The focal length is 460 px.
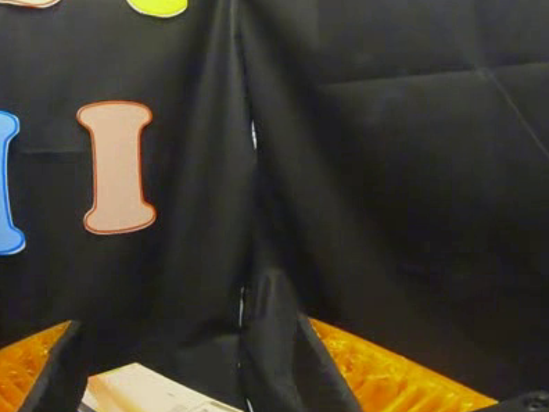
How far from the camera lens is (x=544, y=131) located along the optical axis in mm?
510

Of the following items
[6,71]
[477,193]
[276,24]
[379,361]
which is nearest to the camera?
[379,361]

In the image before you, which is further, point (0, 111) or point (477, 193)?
point (0, 111)

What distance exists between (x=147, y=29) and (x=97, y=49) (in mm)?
135

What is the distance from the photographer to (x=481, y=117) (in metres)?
0.58

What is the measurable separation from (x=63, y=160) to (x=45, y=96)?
153 millimetres

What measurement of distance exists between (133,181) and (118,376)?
46.7cm

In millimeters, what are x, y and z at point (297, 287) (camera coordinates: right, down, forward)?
(55, 208, 980)

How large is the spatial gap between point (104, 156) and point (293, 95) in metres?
0.42

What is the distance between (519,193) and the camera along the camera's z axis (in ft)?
1.80

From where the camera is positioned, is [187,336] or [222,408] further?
[187,336]

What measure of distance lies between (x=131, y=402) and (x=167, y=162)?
0.58 metres

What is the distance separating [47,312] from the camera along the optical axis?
0.82 metres

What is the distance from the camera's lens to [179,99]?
3.171 ft

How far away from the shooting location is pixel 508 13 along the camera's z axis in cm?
52.1

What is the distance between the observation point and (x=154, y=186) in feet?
3.13

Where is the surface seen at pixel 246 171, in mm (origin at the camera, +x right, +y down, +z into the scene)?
(-65, -90, 1023)

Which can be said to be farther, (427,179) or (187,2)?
(187,2)

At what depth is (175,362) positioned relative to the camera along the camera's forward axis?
101.2 centimetres

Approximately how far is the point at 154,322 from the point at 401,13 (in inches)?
35.56

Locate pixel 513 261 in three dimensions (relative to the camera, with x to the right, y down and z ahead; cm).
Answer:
(34.0, 10.0, 56.1)

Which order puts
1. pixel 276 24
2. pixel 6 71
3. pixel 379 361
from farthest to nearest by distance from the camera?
1. pixel 276 24
2. pixel 6 71
3. pixel 379 361

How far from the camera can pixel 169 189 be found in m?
0.98
